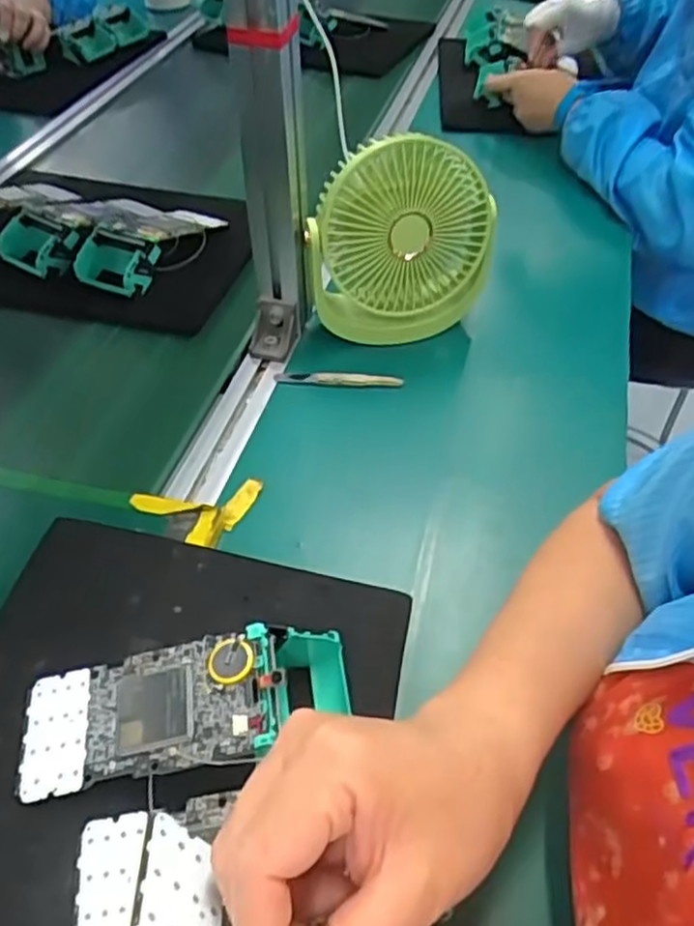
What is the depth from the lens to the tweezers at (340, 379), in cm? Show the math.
Edge pixels: (276, 377), (403, 382)
Actual size across the view ≈ 11.1 cm
Size in the image = √((403 − 276)² + (382 − 377)²) = 127 px
Focal length ≈ 720 px
Distance from the camera = focal length × actual size / size in the image = 720 × 11.1 / 127 = 62.9 cm
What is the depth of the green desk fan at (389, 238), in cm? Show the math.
Edge pixels: (399, 133), (399, 345)
Actual size across the view ≈ 18.4 cm
Size in the image = 345 − 133 = 212 px
Distance from the camera = focal length × actual size / size in the image = 720 × 18.4 / 212 = 62.5 cm
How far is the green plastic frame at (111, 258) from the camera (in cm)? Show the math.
Edge pixels: (76, 254), (153, 278)
Actual size across the view ≈ 7.9 cm
Size in the image = √((153 − 76)² + (278 − 254)²) = 81 px
Distance from the camera = focal length × actual size / size in the image = 720 × 7.9 / 81 = 70.2 cm
